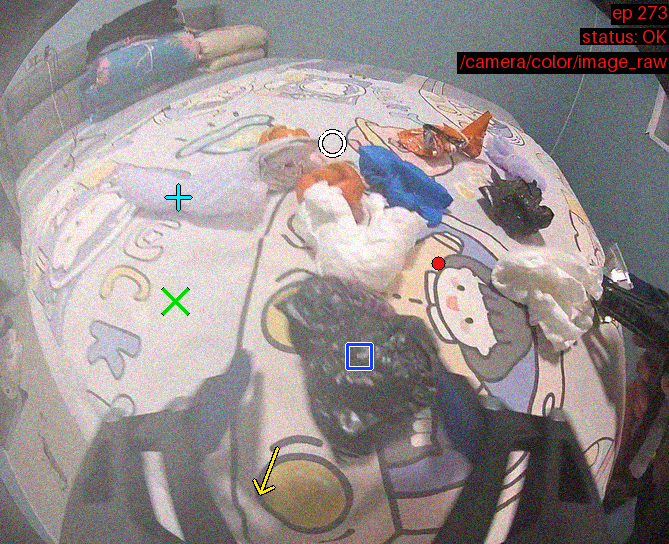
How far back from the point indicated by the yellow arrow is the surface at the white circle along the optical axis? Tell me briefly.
20.9 centimeters behind.
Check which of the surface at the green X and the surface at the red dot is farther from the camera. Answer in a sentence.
That would be the surface at the red dot.
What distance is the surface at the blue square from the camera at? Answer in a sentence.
The camera is 9.4 centimeters from the surface at the blue square.
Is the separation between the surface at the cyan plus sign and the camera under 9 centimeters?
No.
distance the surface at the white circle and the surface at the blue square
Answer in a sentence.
They're about 29.3 centimeters apart.
